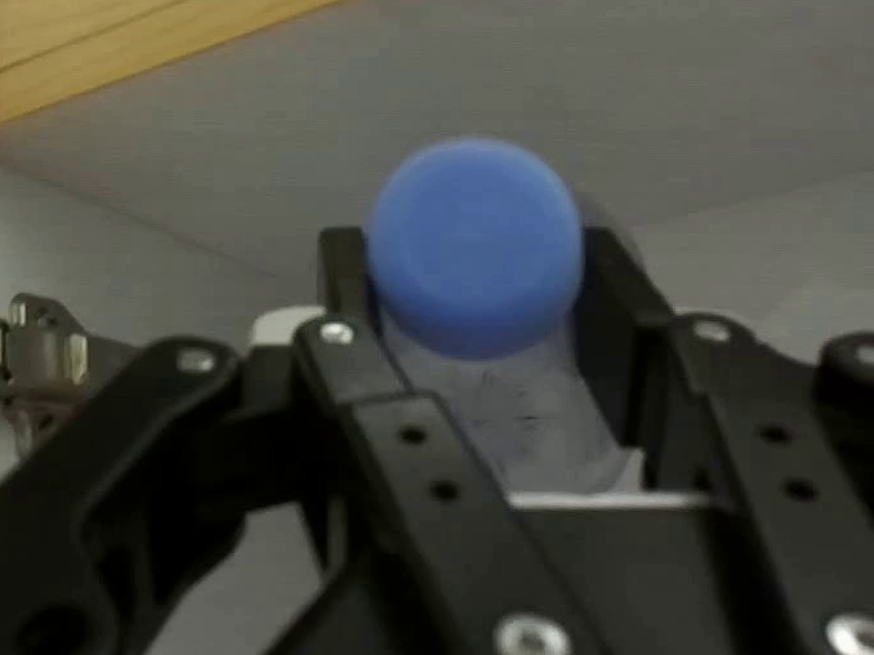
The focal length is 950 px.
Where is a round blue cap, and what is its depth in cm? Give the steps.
Position in the image: (477, 226)
Endpoints: (475, 139), (475, 357)
Apparent size = 357 − 139 = 218 px
Real size ≈ 3.8 cm
Distance from the camera = focal length × real size / apparent size = 950 × 3.8 / 218 = 16.6 cm
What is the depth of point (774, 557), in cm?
7.7
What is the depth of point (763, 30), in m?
0.270
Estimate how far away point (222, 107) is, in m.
0.271
